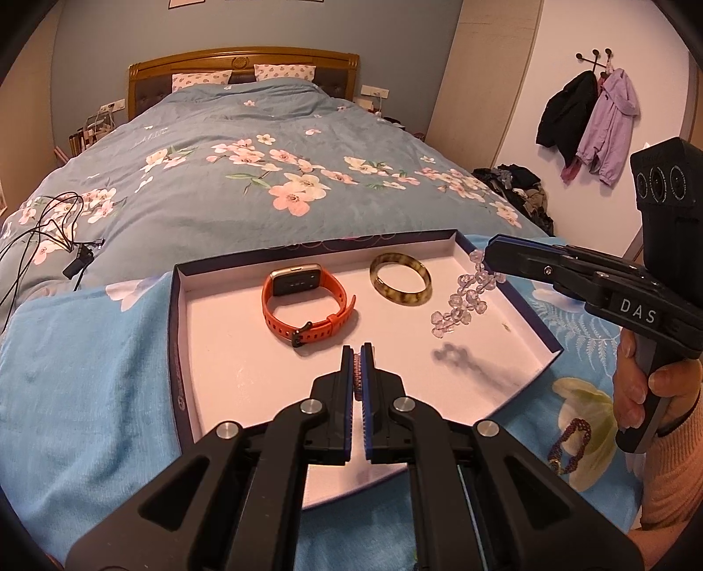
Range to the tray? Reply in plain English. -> The range from the camera to the tray is 16.5 centimetres.
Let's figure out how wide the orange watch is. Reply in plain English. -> The width across the orange watch works out to 6.7 centimetres.
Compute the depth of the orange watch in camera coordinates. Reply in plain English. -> The camera sees the orange watch at a depth of 21.4 centimetres.
